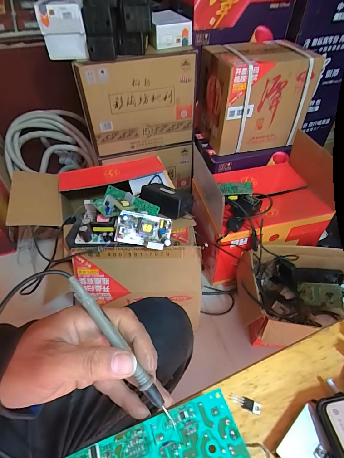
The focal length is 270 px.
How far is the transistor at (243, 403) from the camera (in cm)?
26.6
